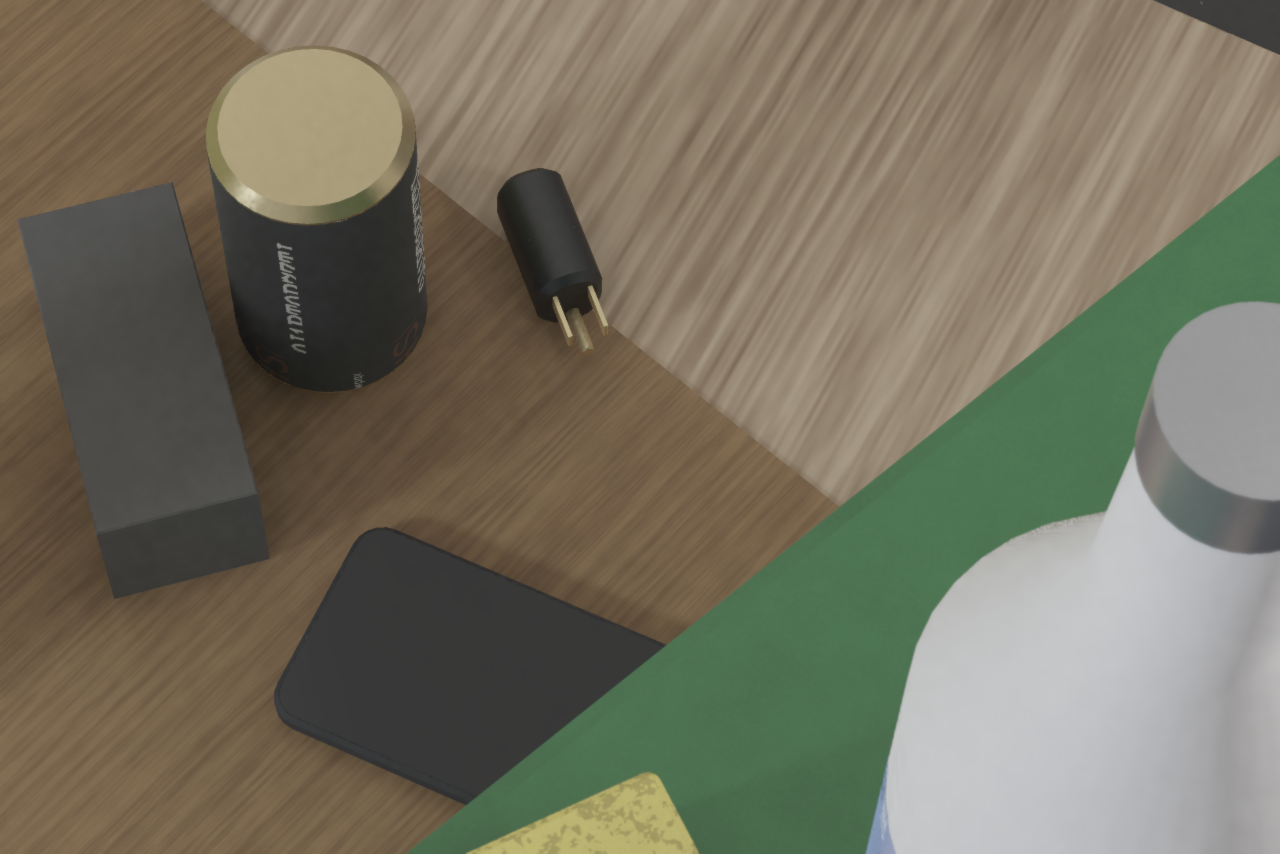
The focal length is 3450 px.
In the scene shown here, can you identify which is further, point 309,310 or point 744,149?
point 744,149

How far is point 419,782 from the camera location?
1111mm

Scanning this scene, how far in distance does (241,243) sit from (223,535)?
97 millimetres

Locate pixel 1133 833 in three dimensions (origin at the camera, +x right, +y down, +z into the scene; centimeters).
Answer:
(7.6, 6.3, 53.2)

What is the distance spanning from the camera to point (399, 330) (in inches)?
45.60

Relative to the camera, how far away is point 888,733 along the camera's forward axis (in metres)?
0.76

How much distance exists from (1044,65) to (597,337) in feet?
0.65

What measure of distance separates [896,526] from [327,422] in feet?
1.38

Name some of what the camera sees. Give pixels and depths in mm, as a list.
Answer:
- can (320, 216): 1072 mm
- block (144, 390): 1120 mm

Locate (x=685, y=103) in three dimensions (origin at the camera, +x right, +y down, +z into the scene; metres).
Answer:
(0.016, -0.116, 1.236)

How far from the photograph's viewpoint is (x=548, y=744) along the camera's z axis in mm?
760

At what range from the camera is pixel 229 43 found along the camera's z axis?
124.2 centimetres

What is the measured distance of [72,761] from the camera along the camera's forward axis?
1116 millimetres

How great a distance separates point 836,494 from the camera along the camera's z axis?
1.17 metres

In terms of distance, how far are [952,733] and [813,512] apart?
613 millimetres

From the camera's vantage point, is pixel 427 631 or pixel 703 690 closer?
pixel 703 690

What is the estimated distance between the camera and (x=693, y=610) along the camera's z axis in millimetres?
1145
